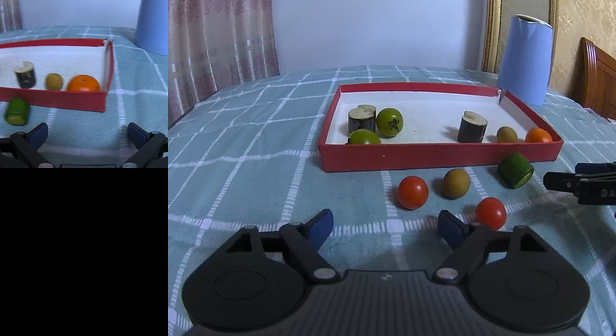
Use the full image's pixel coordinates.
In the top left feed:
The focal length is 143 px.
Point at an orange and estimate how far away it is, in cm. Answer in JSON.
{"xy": [83, 83], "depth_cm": 18.1}
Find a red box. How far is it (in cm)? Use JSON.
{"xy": [55, 99], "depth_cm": 17.8}
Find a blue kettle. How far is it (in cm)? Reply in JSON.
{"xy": [160, 15], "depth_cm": 30.1}
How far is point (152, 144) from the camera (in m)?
0.073
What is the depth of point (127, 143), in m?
0.145
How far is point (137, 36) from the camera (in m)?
0.395
